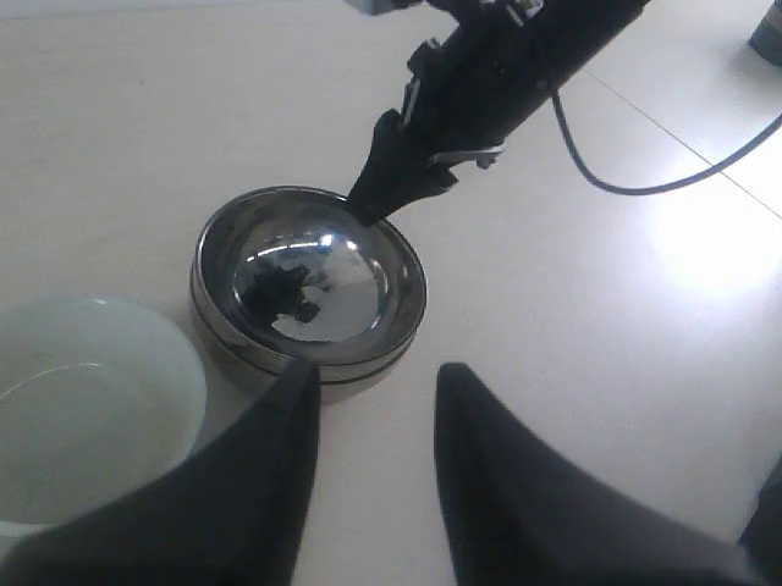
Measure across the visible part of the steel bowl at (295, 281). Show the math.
Actual span ≈ 13.5 cm
Edges: (192, 271), (423, 314)
Apparent span = √((423 - 192)² + (314 - 271)²) = 235 px
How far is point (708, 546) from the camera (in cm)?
5.8
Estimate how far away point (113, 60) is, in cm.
56.2
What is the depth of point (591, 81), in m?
0.852
